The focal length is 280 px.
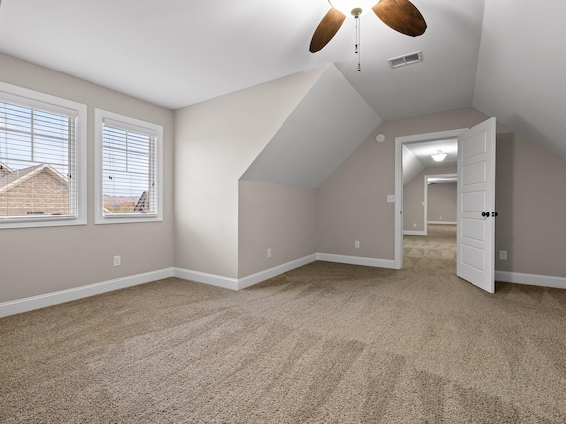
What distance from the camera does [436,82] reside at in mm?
3190

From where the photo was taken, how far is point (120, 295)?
10.7ft

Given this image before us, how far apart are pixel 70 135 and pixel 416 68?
3773 millimetres

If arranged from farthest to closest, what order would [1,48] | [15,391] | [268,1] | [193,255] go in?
[193,255] > [1,48] > [268,1] > [15,391]

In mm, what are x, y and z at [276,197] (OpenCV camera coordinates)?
(-95, -223, 4147)

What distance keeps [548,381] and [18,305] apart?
4.22 meters

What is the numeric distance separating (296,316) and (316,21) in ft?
8.26

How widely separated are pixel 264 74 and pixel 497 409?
3.31 metres

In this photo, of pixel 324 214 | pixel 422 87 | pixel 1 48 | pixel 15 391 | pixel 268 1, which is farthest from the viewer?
pixel 324 214

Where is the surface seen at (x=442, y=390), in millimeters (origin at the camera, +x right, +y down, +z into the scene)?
(899, 1009, 1544)

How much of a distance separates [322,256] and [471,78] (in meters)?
3.44

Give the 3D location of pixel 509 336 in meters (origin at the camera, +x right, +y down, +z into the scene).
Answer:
(1.81, 0.99, 2.16)

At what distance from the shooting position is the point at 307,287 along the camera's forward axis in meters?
3.54

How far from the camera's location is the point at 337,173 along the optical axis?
5.08 m

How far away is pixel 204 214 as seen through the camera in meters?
3.80

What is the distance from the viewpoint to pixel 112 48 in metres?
2.55

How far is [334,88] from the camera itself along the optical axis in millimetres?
3286

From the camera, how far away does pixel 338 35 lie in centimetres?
238

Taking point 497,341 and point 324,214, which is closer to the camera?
point 497,341

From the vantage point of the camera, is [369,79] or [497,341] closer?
[497,341]

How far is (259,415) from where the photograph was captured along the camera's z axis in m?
1.39

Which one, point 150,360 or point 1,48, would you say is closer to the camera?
point 150,360

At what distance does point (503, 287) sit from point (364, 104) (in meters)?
3.01
